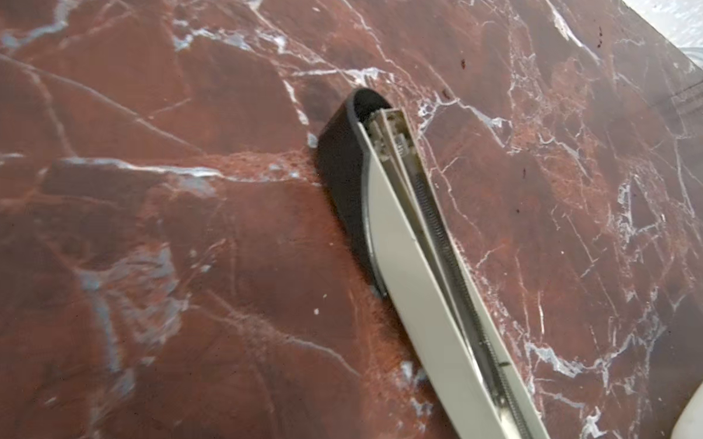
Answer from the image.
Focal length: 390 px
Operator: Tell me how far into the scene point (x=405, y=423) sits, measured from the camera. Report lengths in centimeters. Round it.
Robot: The depth is 14 centimeters.
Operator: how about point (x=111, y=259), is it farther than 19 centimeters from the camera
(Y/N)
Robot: N
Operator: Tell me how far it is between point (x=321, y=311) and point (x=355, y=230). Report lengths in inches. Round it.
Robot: They're about 1 inch apart.
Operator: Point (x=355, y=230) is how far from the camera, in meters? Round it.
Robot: 0.14 meters.
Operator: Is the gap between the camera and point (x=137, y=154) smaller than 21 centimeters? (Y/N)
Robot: Y
